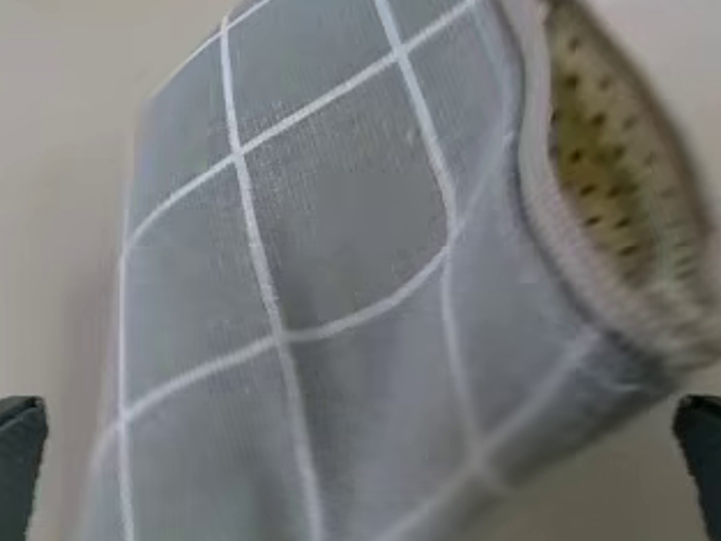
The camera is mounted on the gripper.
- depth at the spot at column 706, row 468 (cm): 10.0
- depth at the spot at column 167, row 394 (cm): 15.5
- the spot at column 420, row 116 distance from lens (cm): 14.7
